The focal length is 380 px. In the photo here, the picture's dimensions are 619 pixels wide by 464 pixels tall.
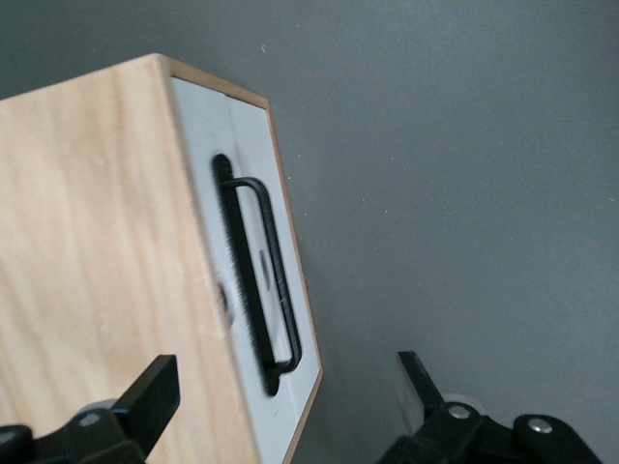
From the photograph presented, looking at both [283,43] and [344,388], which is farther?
[344,388]

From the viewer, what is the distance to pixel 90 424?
4.01 inches

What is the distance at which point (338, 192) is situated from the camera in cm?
44.2

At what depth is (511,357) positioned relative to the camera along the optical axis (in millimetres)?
437

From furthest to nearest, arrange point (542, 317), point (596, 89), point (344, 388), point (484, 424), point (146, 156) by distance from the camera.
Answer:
1. point (344, 388)
2. point (542, 317)
3. point (596, 89)
4. point (146, 156)
5. point (484, 424)

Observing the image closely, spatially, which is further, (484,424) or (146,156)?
(146,156)

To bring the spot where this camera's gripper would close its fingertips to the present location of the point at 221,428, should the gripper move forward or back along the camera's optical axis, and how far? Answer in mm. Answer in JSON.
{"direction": "forward", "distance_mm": 104}

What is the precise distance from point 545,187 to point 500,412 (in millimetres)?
274

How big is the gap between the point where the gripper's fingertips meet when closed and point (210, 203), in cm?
14.2

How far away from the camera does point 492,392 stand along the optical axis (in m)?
0.450

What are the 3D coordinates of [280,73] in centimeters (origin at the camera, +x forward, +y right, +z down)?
(42.9, -3.6, -18.6)

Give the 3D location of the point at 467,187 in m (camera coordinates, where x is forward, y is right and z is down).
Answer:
(0.411, 0.170, -0.054)

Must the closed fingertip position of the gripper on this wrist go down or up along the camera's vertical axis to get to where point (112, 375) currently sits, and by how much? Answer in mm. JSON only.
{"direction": "down", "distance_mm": 45}

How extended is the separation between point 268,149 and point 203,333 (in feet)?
0.723

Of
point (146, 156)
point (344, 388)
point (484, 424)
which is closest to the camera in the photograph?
point (484, 424)

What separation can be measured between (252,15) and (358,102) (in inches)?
6.16

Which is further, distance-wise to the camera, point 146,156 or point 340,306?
point 340,306

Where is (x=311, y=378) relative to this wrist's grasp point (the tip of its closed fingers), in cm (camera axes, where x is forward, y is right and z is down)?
(28.0, 1.0, 10.7)

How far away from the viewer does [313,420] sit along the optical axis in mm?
510

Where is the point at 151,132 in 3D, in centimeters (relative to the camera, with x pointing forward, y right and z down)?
(24.2, -10.5, -6.7)

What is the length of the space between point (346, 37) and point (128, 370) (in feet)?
1.263

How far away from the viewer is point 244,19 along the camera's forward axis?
42.5cm

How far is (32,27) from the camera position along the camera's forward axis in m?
0.487

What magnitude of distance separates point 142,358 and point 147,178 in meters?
0.132

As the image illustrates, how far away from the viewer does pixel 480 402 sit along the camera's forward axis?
0.454 m

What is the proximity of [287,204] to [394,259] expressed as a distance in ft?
0.466

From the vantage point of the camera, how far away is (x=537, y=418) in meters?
0.101
